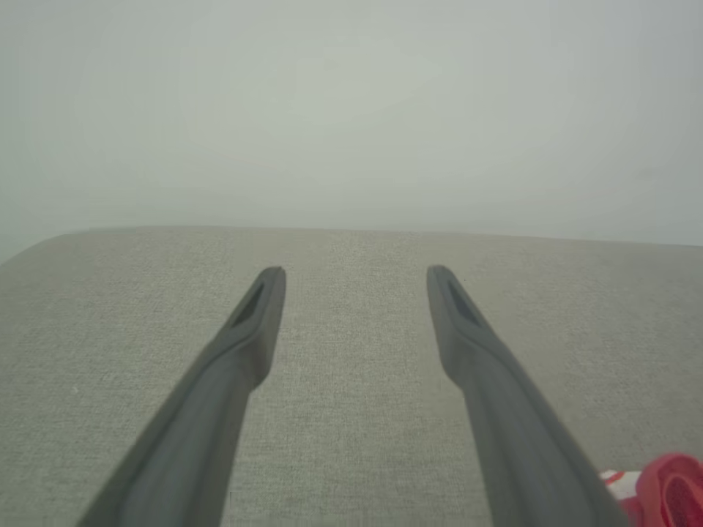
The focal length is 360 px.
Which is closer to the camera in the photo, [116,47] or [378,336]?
[378,336]

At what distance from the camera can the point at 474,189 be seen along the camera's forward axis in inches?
23.98

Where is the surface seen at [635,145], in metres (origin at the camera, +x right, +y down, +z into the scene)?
(0.484, -0.201, 0.573)

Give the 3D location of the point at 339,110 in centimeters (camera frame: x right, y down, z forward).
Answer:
(-1.9, -23.4, 53.8)

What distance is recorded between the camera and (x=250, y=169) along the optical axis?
1.922 ft

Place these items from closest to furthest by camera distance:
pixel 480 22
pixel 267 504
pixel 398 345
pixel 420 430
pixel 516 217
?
1. pixel 267 504
2. pixel 420 430
3. pixel 398 345
4. pixel 480 22
5. pixel 516 217

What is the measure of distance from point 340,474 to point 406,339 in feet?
0.38

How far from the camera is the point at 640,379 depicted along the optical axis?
26.0 cm

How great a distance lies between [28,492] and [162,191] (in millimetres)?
502

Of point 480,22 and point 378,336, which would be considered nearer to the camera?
point 378,336

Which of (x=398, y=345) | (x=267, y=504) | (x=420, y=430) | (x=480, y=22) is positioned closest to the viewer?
(x=267, y=504)

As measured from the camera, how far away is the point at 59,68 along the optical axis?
1.659 ft

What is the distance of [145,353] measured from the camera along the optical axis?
271 millimetres

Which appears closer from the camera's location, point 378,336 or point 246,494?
point 246,494

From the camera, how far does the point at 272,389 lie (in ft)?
0.81

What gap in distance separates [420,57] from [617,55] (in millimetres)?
304

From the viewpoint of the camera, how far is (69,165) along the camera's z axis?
58.3 centimetres

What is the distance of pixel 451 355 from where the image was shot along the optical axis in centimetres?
8.4

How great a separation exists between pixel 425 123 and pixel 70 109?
53.9 centimetres

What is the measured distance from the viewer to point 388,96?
1.737 feet

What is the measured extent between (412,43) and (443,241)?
289 mm

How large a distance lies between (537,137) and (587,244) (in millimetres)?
213

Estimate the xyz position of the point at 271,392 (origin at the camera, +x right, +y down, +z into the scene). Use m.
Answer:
(-0.054, 0.086, 0.246)
